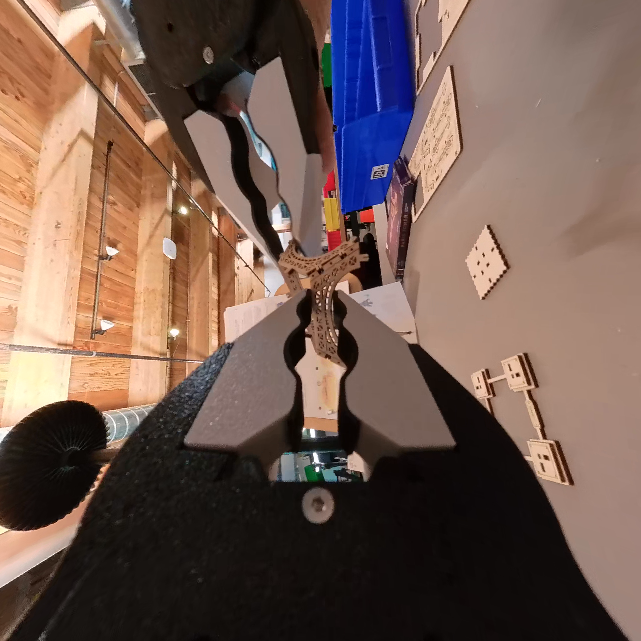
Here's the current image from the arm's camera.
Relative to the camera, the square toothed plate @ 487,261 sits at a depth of 9.1 inches.
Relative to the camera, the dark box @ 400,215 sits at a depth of 16.9 inches.
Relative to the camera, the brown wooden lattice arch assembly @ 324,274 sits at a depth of 5.4 inches.
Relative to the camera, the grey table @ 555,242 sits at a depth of 6.4 inches.
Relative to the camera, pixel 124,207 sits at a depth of 136.3 inches.
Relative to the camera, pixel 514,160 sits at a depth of 7.5 inches.
